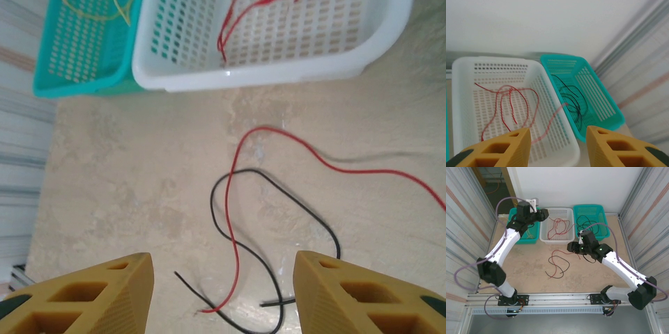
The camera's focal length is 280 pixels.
**Question:** Moving forward 31cm along where it's aimed, does the hand stay short of the white basket near <278, 69>? Return a boolean.
**Answer:** false

**Question:** In gripper terms, how much left/right and up/down until the tool tip points at the white basket near <278, 69>? Roughly is fine.
**Answer:** Needs 4cm right and 4cm up to point at the white basket near <278, 69>.

